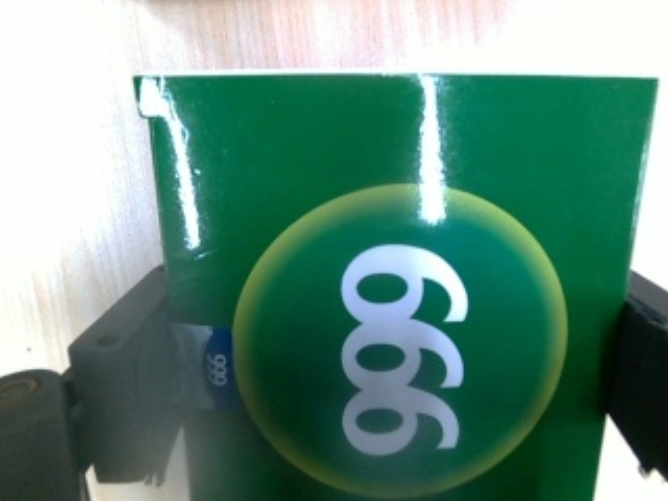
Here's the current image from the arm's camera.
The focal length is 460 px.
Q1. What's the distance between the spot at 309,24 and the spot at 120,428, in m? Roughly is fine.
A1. 0.13 meters

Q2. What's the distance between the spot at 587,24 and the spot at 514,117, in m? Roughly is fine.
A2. 0.12 meters

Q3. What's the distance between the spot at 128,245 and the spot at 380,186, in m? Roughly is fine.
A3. 0.13 meters

